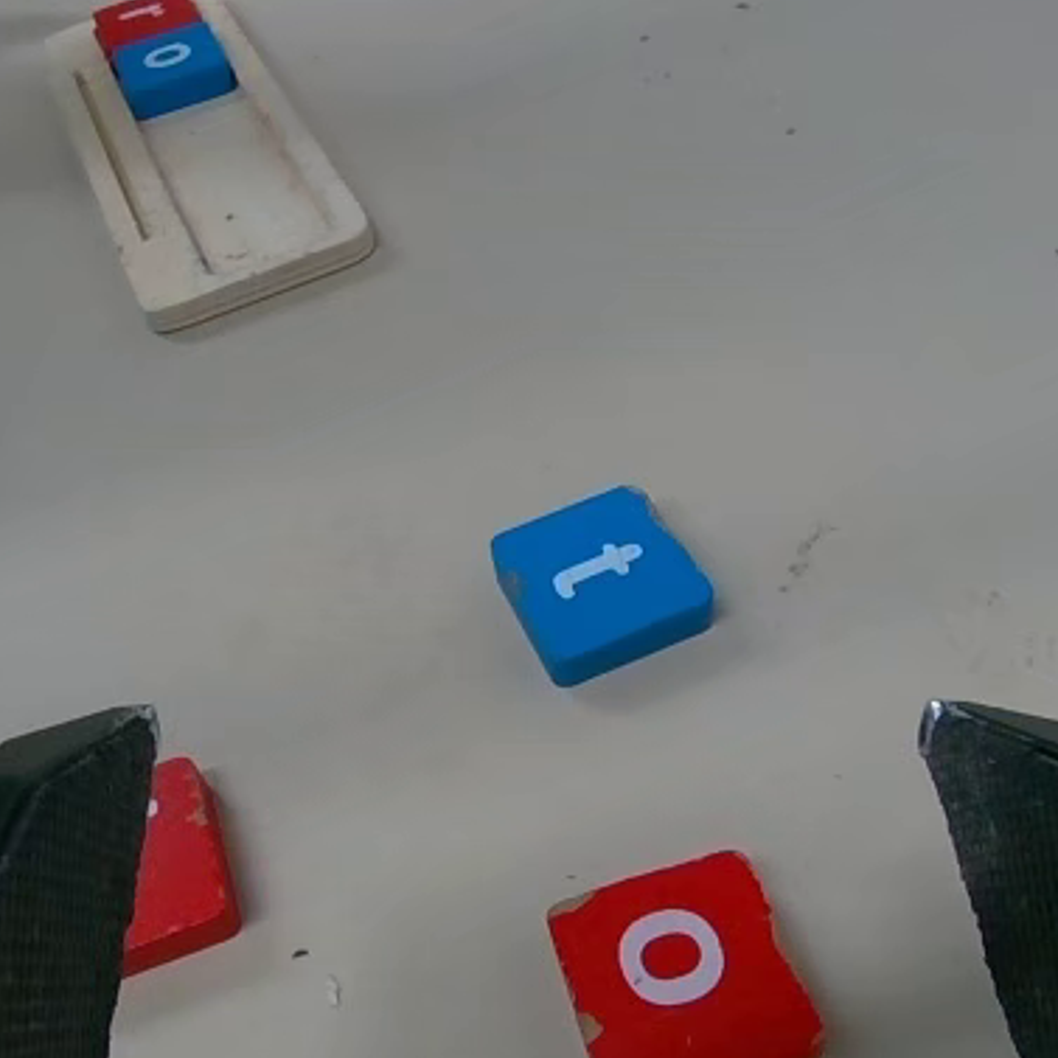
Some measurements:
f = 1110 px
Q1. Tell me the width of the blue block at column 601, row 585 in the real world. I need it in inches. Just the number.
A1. 1.2

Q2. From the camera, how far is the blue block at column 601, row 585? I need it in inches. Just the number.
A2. 7.2

